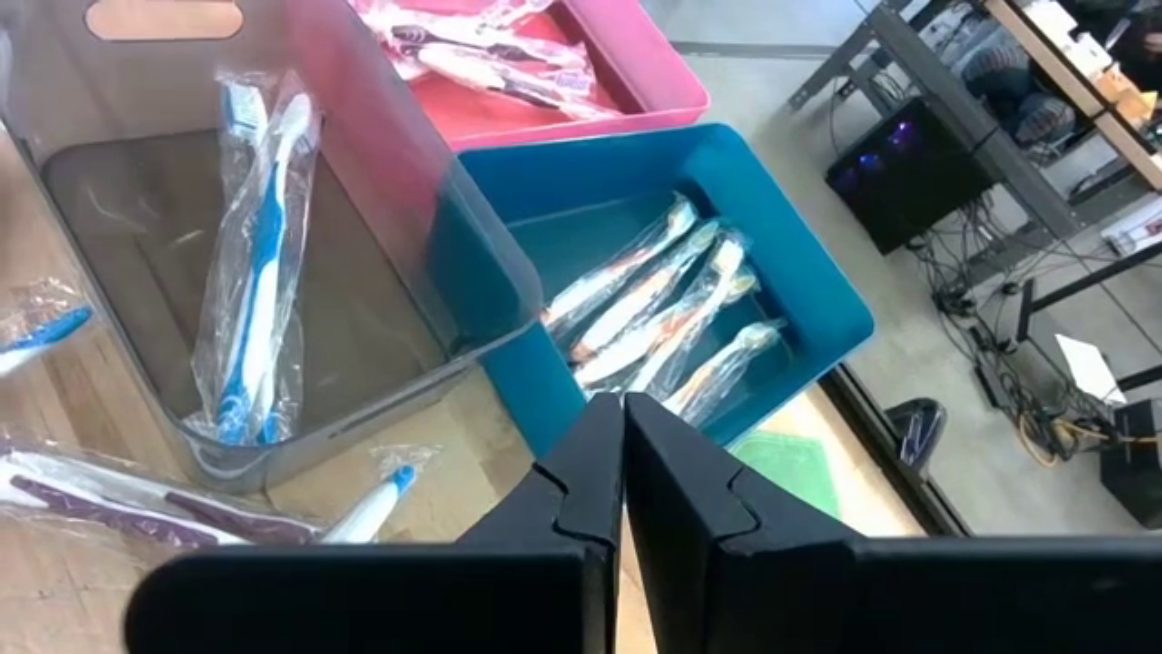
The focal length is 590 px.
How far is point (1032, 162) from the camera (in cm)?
240.1
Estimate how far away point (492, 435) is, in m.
0.292
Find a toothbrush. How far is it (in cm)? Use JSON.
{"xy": [247, 400], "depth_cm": 21.2}
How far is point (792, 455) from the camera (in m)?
0.390
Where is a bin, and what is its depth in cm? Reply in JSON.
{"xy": [418, 289], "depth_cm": 31.0}
